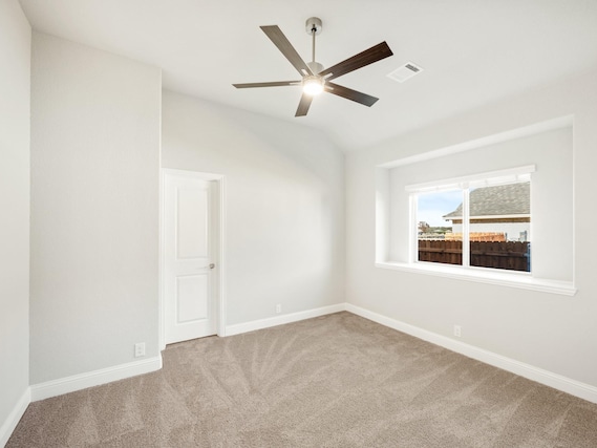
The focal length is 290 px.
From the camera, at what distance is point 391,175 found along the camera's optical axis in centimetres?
470

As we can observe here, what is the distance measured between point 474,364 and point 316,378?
1720mm

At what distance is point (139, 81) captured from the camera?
2.99 meters

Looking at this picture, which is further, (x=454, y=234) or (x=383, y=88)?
(x=454, y=234)

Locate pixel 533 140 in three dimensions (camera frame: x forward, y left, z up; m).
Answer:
(3.03, -2.55, 0.91)

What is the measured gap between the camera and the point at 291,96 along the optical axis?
11.9 ft

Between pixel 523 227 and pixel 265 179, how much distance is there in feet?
10.9

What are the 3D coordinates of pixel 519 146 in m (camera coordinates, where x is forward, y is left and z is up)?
(3.14, -2.48, 0.87)

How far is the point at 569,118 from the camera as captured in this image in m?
2.54

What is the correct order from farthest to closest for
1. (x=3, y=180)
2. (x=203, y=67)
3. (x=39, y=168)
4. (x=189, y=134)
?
(x=189, y=134)
(x=203, y=67)
(x=39, y=168)
(x=3, y=180)

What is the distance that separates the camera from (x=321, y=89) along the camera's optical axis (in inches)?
88.9

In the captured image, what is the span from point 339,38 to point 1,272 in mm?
3035

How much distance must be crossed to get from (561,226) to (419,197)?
1.84 metres

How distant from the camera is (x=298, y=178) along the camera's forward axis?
15.1 feet

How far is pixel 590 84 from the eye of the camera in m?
2.38

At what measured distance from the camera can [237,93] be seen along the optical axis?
3.63 meters

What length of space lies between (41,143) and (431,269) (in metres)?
4.45

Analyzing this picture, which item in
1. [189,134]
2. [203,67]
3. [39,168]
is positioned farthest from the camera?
[189,134]

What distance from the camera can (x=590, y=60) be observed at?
2.29 metres

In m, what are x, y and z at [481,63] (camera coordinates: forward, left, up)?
(2.62, -1.70, 1.49)

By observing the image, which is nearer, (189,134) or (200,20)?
(200,20)

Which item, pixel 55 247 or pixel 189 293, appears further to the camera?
pixel 189 293

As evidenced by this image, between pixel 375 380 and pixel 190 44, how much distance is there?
357 centimetres
